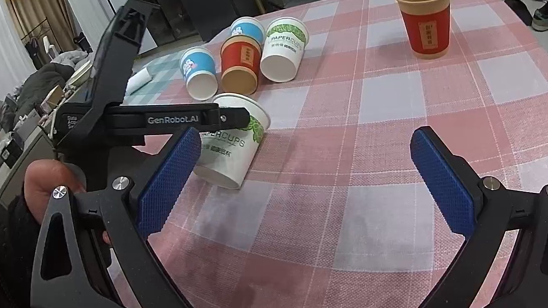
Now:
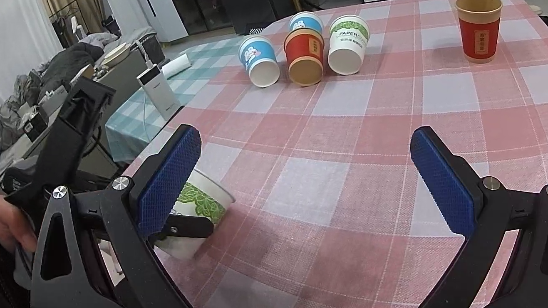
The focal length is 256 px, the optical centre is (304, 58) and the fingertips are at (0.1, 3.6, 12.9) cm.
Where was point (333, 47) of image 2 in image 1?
[265, 54]
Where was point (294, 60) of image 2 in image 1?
[225, 70]
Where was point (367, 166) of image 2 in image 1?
[293, 187]
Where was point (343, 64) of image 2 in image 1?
[277, 71]
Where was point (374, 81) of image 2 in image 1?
[310, 88]
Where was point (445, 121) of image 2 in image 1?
[385, 131]
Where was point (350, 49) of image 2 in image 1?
[281, 55]
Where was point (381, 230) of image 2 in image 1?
[301, 258]
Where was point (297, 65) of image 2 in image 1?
[228, 76]
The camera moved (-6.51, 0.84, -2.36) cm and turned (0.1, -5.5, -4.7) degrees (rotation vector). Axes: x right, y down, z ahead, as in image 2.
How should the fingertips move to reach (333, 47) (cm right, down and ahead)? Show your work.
Same point in image 1: (265, 54)
Lens distortion: small
Corrected for the turn = (265, 54) rotated by (-0.1, 5.5, 4.7) degrees = (290, 52)
Parallax in x = 290 - 333 = -43 px
Pixels from centre = 290 - 304 = -14 px
Depth = (focal length * move right - pixels from centre * move ahead) / parallax = (256 * (-6.51) - (-14) * (-2.36)) / (-43) = (-1666.56 - 33.04) / (-43) = -1699.6 / (-43) = 39.5 cm
Right of the camera = (x - centre x) * depth / focal length = (333 - 304) * 39.5 / 256 = 4.5 cm
Down from the camera = (y - centre y) * depth / focal length = (47 - 58) * 39.5 / 256 = -1.7 cm
From the fingertips = (right, down, depth) - fingertips = (4.5, -1.7, 39.5) - (0.1, 3.6, 12.9) = (4.4, -5.3, 26.6) cm
Would closing now pinch that exact spot? no
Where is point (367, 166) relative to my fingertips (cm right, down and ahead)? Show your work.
Same point in image 1: (293, 187)
Lens distortion: too large to triangulate
Depth ~ 24.3 cm
Right of the camera ~ 6.5 cm
Down from the camera ~ 11.2 cm
From the fingertips = (right, down, depth) - fingertips = (6.5, 11.2, 24.3) - (0.1, 3.6, 12.9) = (6.4, 7.6, 11.4) cm
Would closing now pinch that exact spot? no
